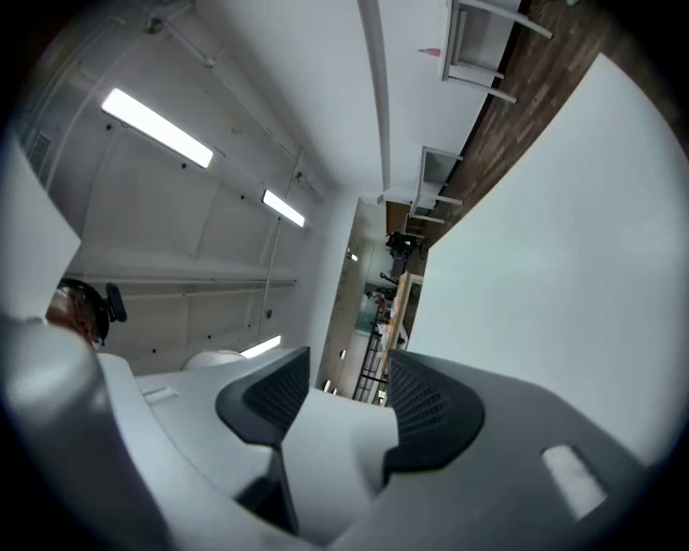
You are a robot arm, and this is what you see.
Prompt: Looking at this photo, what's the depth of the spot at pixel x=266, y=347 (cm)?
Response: 261.7

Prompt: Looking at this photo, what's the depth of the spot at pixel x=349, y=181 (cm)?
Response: 355.0

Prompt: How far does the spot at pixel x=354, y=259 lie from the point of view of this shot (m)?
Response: 5.149

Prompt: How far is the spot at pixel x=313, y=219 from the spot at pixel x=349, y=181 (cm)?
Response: 131.5

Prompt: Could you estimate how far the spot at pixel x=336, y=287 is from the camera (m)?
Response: 4.057

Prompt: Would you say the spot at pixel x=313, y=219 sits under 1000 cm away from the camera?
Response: yes

